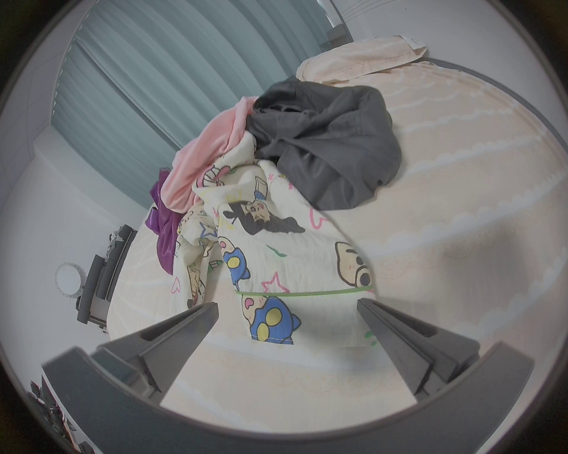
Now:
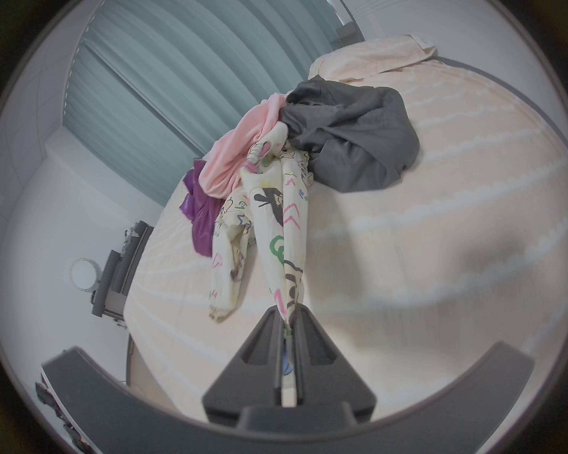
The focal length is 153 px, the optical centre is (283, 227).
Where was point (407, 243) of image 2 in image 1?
[376, 280]
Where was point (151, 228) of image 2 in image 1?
[135, 232]
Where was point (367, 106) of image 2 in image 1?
[338, 110]
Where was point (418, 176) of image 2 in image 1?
[396, 192]
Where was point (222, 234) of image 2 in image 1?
[180, 257]
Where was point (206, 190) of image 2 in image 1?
[167, 205]
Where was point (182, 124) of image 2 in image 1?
[167, 127]
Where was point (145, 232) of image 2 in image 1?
[130, 236]
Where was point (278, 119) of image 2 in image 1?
[245, 128]
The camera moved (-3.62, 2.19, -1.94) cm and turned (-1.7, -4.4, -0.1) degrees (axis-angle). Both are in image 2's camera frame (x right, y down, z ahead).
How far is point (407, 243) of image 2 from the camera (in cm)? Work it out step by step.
Match in image 1: (376, 280)
Lens distortion: too large to triangulate
Depth by eye ≈ 11.4 cm
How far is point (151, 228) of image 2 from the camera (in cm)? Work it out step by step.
Match in image 1: (135, 232)
Lens distortion: too large to triangulate
Depth by eye ≈ 205.8 cm
